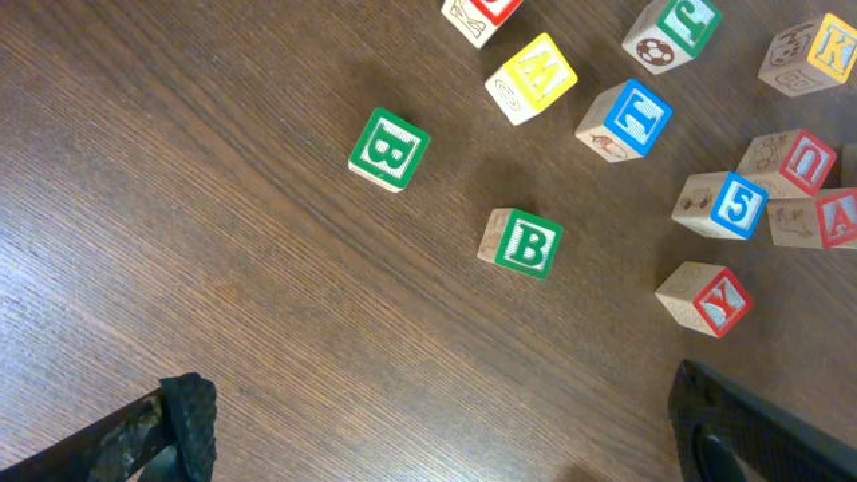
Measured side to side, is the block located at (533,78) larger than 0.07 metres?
No
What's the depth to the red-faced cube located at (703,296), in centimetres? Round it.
Approximately 24 centimetres.
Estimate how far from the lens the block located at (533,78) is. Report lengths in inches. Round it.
That's 8 inches.
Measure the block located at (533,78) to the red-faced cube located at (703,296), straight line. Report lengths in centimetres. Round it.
15 centimetres or so.
